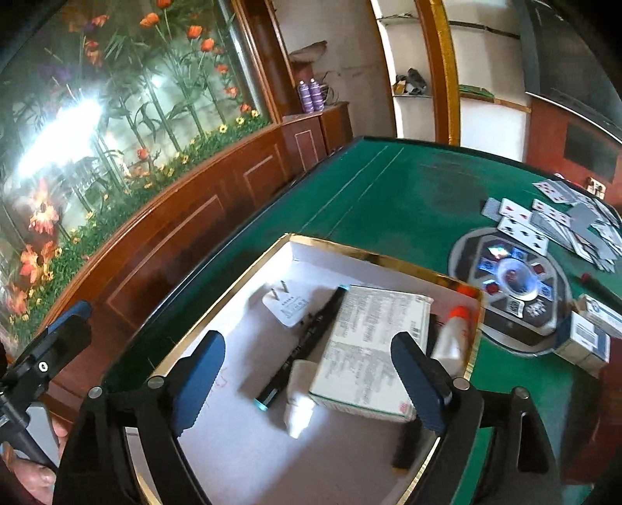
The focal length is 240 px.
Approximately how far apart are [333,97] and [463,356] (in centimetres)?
182.9

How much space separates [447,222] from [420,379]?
29.5 centimetres

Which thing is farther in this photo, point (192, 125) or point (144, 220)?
point (192, 125)

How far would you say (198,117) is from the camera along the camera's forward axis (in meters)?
0.885

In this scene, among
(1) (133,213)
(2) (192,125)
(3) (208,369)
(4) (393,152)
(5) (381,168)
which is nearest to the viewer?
(3) (208,369)

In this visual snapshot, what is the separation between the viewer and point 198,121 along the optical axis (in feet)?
2.932

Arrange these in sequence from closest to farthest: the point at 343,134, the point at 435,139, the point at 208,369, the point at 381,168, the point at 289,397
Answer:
the point at 208,369 → the point at 289,397 → the point at 381,168 → the point at 435,139 → the point at 343,134

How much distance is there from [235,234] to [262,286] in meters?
0.142

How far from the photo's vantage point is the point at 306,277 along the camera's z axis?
284 mm

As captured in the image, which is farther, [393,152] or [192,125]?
[192,125]

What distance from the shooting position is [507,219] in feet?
0.874

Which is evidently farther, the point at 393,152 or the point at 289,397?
the point at 393,152

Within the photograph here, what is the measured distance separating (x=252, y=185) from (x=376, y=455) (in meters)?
1.243

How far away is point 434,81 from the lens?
2.961ft

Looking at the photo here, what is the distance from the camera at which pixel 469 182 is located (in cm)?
35.5

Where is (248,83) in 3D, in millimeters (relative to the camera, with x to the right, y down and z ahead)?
(-322, -1026, 1005)

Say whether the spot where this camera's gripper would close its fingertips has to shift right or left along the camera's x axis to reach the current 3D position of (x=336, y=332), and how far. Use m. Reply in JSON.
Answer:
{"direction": "right", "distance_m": 0.022}

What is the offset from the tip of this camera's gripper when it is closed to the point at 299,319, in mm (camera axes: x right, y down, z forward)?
(-8, 11, 89)

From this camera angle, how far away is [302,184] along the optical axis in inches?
18.28

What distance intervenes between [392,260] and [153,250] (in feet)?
3.058

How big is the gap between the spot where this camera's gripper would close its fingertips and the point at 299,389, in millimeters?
70

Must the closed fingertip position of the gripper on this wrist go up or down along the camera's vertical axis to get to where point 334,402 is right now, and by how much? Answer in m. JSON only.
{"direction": "down", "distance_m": 0.053}

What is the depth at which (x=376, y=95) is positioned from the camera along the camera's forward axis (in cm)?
125.2

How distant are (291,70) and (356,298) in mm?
1550

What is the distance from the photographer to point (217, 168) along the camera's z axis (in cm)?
97.3

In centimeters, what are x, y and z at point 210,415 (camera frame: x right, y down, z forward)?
(-9.3, 14.3, 18.7)

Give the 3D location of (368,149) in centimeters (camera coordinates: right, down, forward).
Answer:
(15.6, -30.3, 54.3)
